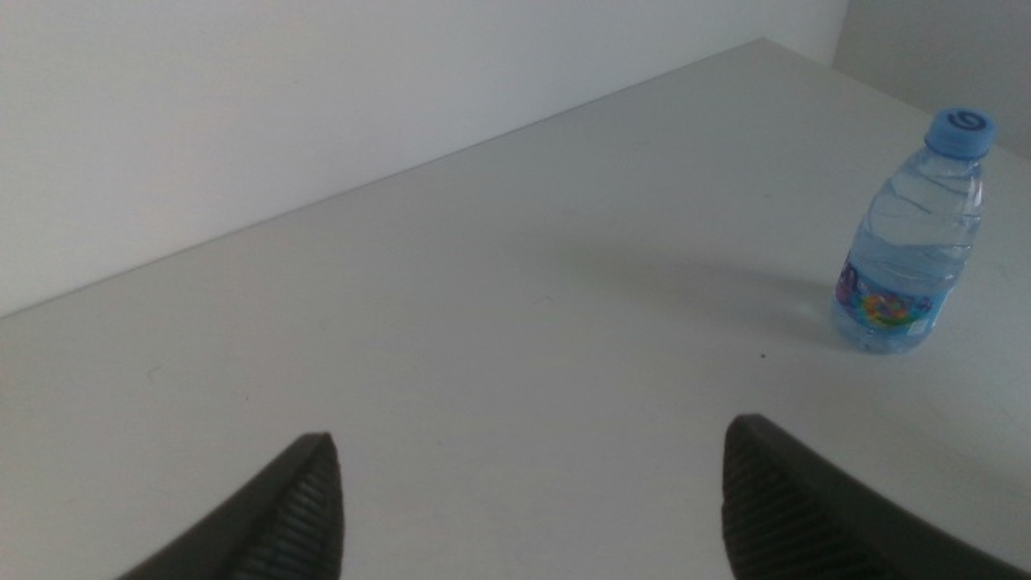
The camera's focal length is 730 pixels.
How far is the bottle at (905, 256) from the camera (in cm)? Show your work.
Actual size ~ 16.2 cm
Edges: (860, 346), (978, 111)
Size in the image = sqrt((978 - 860)**2 + (346 - 111)**2) = 263 px
Distance = focal length * actual size / size in the image = 730 * 16.2 / 263 = 45.0 cm
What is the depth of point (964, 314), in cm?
51.5
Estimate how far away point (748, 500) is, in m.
0.107
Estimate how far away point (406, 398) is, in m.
0.476
